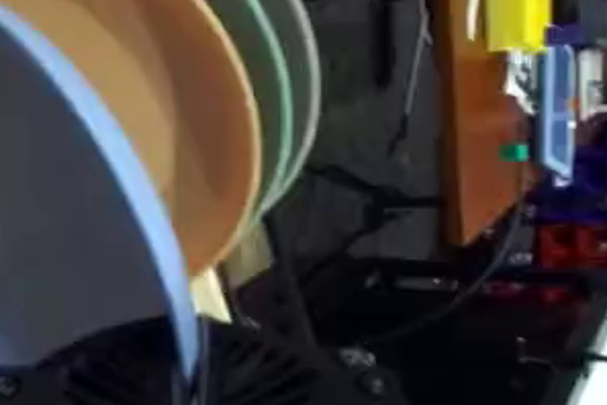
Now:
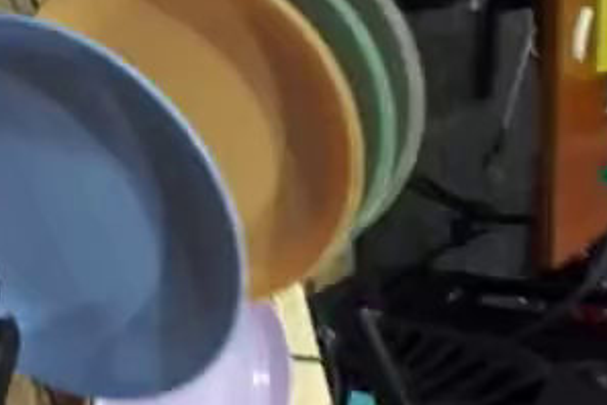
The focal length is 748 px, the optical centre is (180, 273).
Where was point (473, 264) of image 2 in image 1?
[387, 249]
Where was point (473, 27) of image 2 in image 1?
[369, 15]
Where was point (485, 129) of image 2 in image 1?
[388, 116]
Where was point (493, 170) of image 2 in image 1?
[399, 155]
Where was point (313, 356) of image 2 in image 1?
hidden
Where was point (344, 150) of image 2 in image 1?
[241, 120]
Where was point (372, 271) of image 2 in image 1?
[291, 260]
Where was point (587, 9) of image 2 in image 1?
out of view
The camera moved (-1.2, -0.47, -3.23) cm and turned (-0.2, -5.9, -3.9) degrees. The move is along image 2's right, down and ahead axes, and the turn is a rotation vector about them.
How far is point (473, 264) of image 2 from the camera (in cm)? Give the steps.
Same point in image 1: (387, 249)
Lens distortion: small
Corrected for the turn = (387, 249) rotated by (0.2, 5.9, 3.9) degrees = (474, 263)
Disparity in x = 474 - 473 = 1 px, too small to triangulate
Depth ≈ 265.9 cm
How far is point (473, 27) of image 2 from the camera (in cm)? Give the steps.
Same point in image 1: (369, 15)
Lens distortion: small
Corrected for the turn = (369, 15) rotated by (0.2, 5.9, 3.9) degrees = (472, 20)
Disparity in y = 20 - 27 = -7 px, too small to triangulate
Depth ≈ 241.2 cm
